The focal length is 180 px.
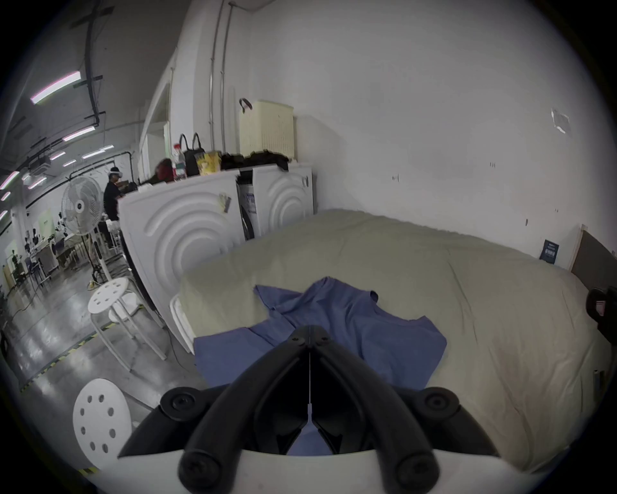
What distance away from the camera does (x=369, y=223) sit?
98.6cm

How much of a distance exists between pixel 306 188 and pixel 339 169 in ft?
0.981

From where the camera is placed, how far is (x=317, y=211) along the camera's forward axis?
155.9 centimetres

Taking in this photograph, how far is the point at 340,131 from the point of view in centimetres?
115.9

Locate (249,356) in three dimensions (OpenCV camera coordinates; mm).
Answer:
(-117, 216, 309)

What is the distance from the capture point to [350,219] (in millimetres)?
1054

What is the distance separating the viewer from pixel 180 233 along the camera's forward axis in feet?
2.068

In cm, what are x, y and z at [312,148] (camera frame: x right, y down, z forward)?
(3.0, -81.2, 135.0)

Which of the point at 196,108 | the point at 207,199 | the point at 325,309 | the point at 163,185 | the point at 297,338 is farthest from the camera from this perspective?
the point at 196,108

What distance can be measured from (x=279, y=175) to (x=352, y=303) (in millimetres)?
874

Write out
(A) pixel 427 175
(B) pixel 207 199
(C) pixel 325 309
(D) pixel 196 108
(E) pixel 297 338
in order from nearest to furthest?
(E) pixel 297 338, (C) pixel 325 309, (B) pixel 207 199, (A) pixel 427 175, (D) pixel 196 108

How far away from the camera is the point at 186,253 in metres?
0.671

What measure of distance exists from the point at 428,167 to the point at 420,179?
3.65 inches

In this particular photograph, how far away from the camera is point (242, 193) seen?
0.945 metres

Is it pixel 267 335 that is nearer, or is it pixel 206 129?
pixel 267 335

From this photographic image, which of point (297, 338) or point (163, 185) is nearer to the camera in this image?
point (297, 338)

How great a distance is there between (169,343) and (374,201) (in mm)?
1665

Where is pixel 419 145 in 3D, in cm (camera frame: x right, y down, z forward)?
(69.5, -64.0, 89.1)

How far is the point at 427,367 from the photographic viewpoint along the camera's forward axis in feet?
0.809

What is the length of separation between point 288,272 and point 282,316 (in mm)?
227

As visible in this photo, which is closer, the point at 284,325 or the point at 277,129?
the point at 284,325

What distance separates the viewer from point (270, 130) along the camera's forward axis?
1.110m

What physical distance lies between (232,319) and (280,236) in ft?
1.657
